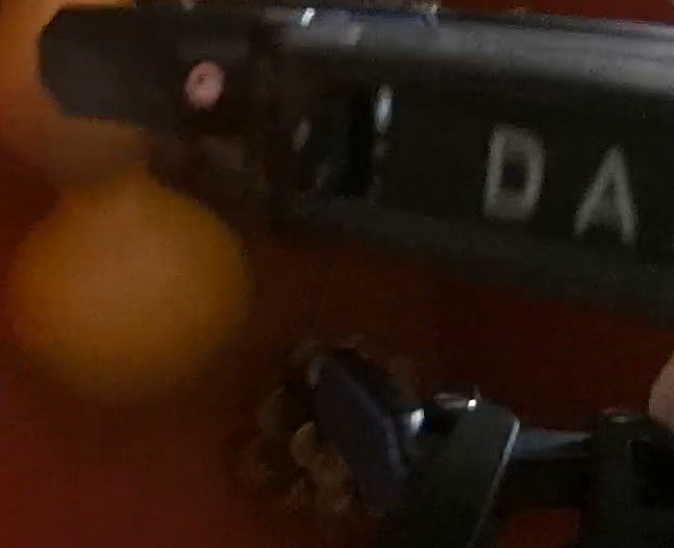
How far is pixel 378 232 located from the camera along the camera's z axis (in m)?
0.067

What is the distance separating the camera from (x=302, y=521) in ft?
0.740

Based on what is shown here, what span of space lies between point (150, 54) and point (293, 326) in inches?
5.69

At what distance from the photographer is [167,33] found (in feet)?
0.298

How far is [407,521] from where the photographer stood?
0.079 metres

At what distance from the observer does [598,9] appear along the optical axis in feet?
0.554

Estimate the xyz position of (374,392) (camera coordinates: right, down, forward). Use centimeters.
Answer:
(0.6, 1.9, 12.6)

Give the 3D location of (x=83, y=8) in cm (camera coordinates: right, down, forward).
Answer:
(-3.5, -3.7, 9.9)

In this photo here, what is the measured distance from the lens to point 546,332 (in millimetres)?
212

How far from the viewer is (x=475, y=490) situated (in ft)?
0.281

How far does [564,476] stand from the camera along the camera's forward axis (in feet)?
0.319

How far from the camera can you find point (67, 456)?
19.5 cm

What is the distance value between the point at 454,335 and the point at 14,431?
13.4 centimetres

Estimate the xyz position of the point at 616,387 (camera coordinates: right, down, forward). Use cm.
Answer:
(7.4, 3.1, 19.5)
